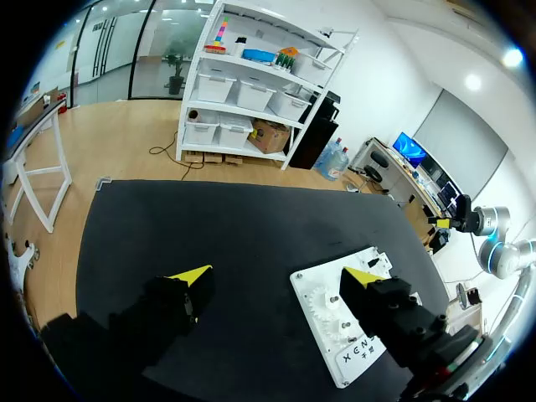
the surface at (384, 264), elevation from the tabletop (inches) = 1
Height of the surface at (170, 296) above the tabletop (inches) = 7
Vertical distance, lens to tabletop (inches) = 10
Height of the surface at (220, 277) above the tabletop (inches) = 0
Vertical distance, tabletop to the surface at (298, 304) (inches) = 0
